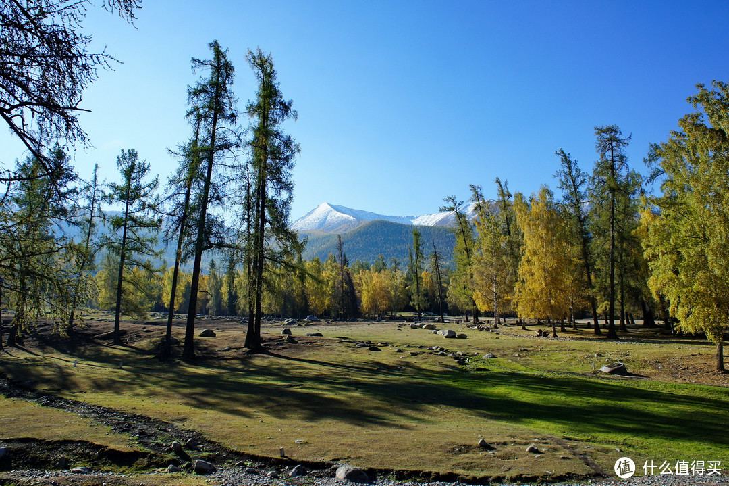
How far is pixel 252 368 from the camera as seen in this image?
1895 cm

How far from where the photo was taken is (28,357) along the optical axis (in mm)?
22094

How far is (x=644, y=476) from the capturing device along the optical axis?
6.96 metres

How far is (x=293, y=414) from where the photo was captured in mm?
10570

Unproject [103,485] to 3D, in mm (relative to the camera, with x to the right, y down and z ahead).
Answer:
(-3788, 3518, 5535)

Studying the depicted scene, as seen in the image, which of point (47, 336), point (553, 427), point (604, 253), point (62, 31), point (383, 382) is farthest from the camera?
point (604, 253)

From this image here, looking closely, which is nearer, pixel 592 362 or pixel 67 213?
pixel 67 213

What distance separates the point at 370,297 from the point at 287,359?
5833 cm

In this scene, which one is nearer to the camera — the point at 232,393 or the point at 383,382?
the point at 232,393

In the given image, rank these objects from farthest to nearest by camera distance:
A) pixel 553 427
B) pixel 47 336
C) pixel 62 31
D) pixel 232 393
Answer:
pixel 47 336 → pixel 232 393 → pixel 553 427 → pixel 62 31

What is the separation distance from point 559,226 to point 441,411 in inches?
1062

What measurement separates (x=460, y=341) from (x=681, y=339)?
1682 cm

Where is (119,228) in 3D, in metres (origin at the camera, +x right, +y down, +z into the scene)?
(-17.70, -1.07, 27.50)

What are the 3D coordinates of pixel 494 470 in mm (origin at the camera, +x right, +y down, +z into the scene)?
(2355, 4123, 6910)

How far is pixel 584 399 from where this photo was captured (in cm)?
1298

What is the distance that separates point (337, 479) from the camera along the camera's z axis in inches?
260

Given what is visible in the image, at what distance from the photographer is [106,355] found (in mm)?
24172

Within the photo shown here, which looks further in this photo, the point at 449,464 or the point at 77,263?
the point at 77,263

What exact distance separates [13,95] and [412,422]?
35.1ft

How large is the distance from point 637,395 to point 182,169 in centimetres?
2343

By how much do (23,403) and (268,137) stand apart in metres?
16.7

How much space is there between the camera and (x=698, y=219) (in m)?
16.7

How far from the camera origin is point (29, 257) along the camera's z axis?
24.4ft
